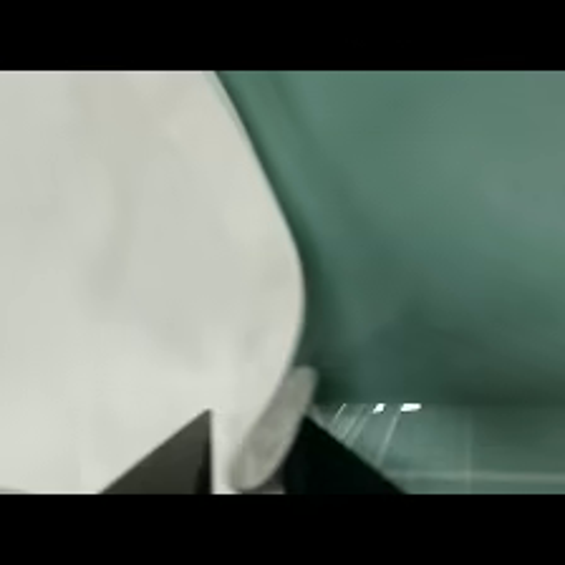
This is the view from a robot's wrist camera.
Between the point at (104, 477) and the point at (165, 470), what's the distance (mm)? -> about 99 millimeters
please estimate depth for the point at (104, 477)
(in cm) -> about 23.1 centimeters
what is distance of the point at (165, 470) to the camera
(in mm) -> about 142 millimeters
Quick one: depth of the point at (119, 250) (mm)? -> about 182 millimeters
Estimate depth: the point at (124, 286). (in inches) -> about 7.4 inches
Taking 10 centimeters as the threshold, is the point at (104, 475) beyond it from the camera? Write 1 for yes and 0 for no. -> 1
